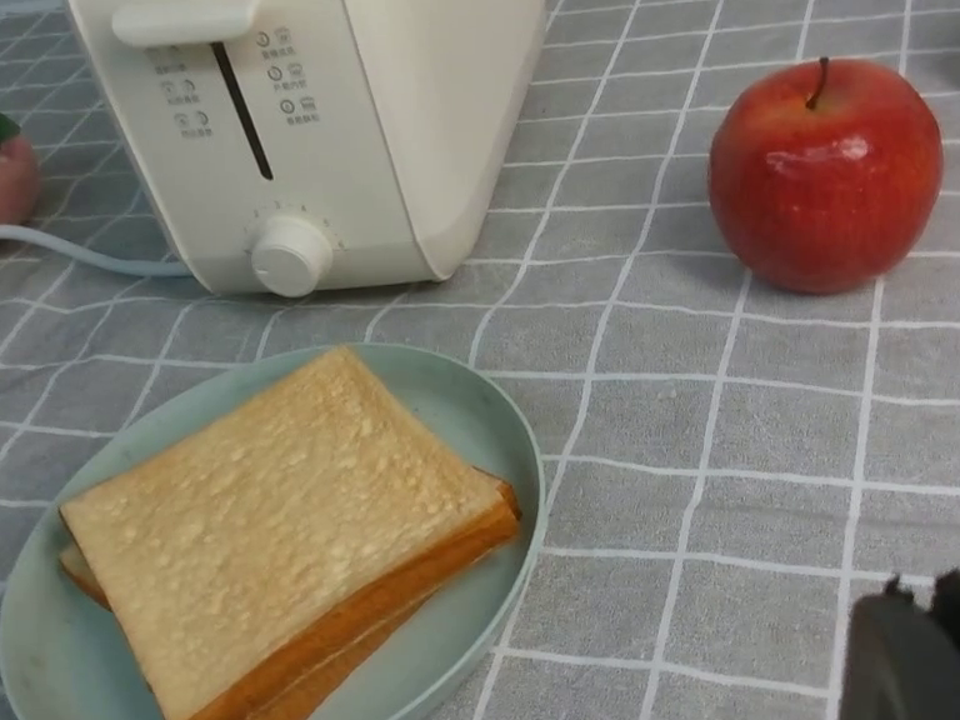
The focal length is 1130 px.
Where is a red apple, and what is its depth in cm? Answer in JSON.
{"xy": [828, 136], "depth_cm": 38.0}
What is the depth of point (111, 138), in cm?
68.6
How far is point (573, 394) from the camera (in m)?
0.41
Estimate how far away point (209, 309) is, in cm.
50.4
